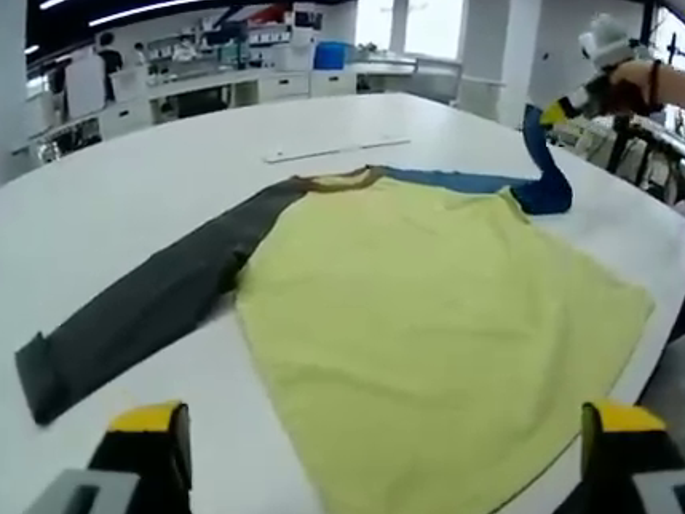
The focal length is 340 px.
Please verify whether the lens is less than 50 centimetres from the point at x=415, y=399.
A) No B) Yes
-> B)
How far off is the point at x=147, y=253 from whoever took this picture?
A) 60 centimetres B) 34 centimetres
-> B)
Check which of the point at x=285, y=505 and the point at x=534, y=53 is farther from the camera.
A) the point at x=534, y=53 B) the point at x=285, y=505
-> A)
Which is the far one, the point at x=273, y=401 or the point at x=585, y=302?
A) the point at x=273, y=401 B) the point at x=585, y=302
-> B)
